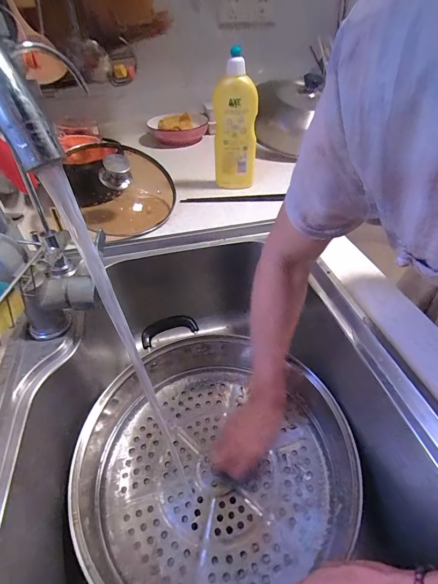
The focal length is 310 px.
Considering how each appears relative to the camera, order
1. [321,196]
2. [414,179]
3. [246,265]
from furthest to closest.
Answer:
[246,265], [321,196], [414,179]

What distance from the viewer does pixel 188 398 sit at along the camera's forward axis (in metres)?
0.556

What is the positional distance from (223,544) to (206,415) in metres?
0.174

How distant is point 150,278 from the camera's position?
0.583 metres

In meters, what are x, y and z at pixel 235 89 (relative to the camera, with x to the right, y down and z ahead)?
(0.032, -0.382, 0.589)

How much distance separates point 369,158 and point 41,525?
0.563 metres

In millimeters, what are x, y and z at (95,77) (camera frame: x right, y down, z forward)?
(-311, -542, 787)

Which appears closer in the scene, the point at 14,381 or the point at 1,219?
the point at 1,219

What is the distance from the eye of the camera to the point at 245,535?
1.359 feet

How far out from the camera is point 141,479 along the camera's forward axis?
467 millimetres

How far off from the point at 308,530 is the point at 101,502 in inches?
11.36

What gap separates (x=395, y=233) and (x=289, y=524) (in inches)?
15.63

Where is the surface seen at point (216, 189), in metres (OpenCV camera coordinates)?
(-0.007, -0.226, 0.691)

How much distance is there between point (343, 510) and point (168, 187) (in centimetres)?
65.7

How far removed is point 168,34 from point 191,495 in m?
1.107

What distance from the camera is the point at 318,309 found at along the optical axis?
0.542 metres

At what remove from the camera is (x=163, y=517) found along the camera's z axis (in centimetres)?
43.1

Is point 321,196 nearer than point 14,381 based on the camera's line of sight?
Yes

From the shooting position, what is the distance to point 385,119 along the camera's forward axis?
199 millimetres

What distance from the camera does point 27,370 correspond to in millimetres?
362

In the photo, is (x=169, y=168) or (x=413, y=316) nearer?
(x=413, y=316)

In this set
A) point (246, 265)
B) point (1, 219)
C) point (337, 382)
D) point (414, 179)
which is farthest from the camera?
point (246, 265)

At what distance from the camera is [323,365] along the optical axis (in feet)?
1.705
